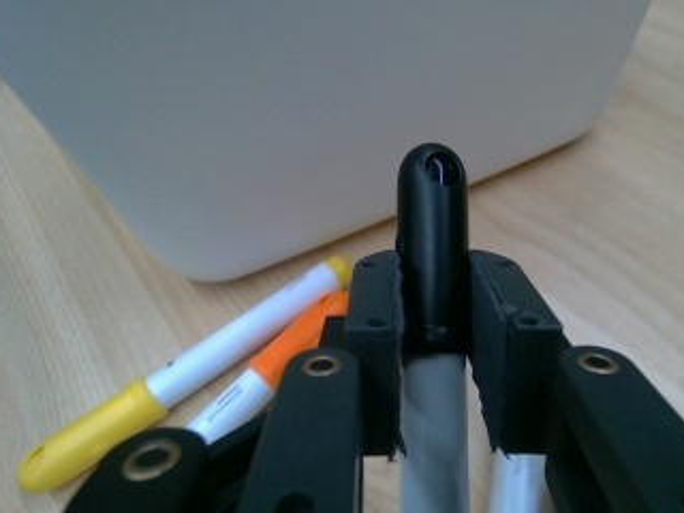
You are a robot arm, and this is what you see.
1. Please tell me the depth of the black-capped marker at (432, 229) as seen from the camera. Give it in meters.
The camera is 0.102 meters from the black-capped marker at (432, 229).
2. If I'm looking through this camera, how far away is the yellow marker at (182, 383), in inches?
Roughly 6.7 inches.
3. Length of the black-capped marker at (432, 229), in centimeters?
Somewhere around 4.8 centimeters.
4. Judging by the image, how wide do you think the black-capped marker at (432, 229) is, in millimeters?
Close to 16 millimeters.
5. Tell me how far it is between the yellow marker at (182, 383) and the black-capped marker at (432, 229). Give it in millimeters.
I get 122 millimeters.
